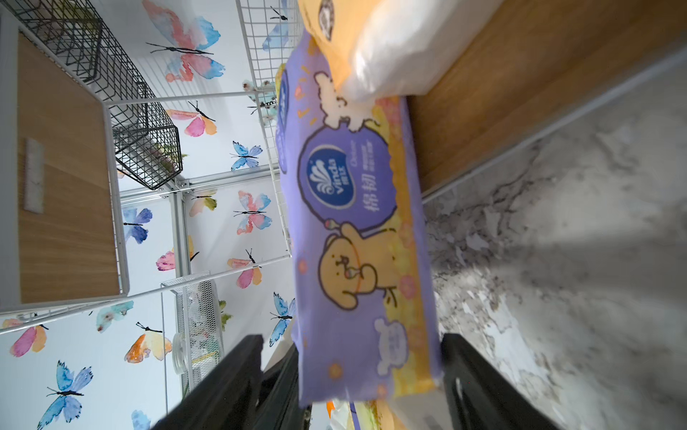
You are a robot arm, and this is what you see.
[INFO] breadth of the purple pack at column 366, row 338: 0.051 meters
